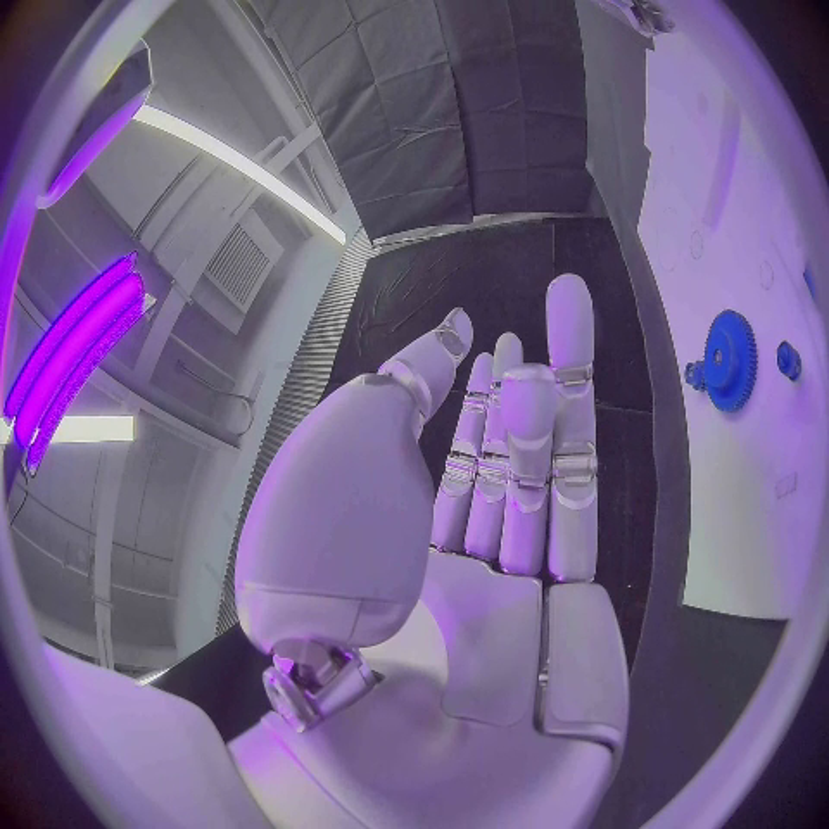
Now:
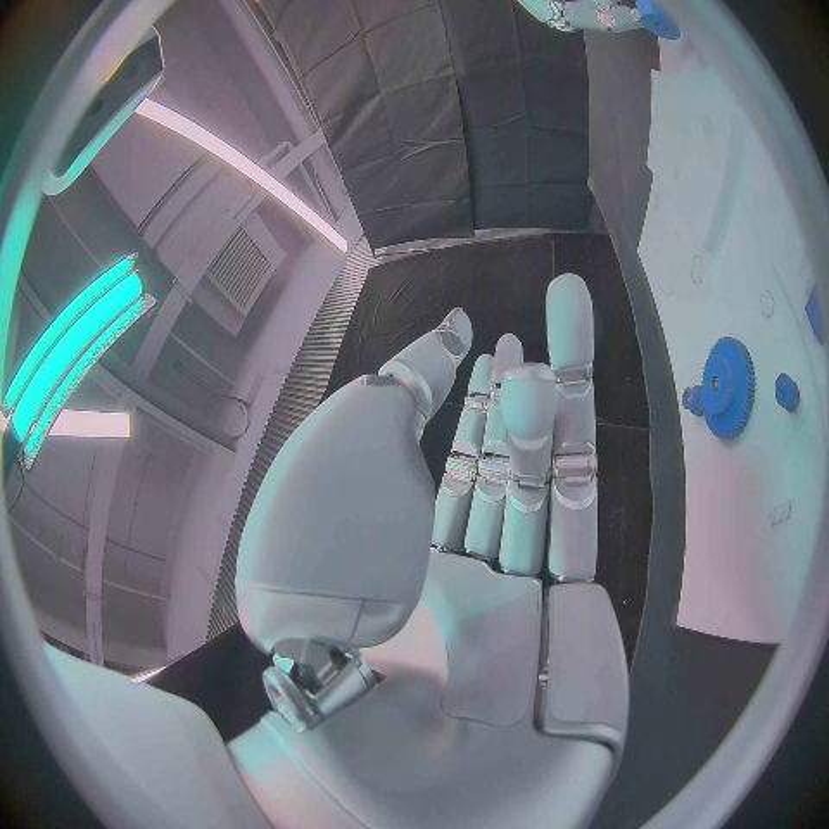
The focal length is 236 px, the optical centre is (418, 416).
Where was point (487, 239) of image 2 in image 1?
[486, 225]
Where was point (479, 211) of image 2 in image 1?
[477, 197]
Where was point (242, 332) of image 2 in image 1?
[243, 329]
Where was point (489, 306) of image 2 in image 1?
[489, 292]
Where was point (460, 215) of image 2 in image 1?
[458, 201]
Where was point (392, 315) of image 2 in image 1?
[393, 304]
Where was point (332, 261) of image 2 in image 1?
[331, 254]
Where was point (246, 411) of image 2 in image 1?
[249, 408]
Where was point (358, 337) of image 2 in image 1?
[358, 328]
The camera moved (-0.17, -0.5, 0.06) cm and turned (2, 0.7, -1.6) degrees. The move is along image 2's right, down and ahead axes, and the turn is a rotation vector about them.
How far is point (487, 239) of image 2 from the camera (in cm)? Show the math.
In image 1: (486, 225)
Lens distortion: too large to triangulate
Depth by eye ≈ 109.3 cm
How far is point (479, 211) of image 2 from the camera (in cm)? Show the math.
In image 1: (477, 197)
Lens distortion: too large to triangulate
Depth by eye ≈ 98.6 cm
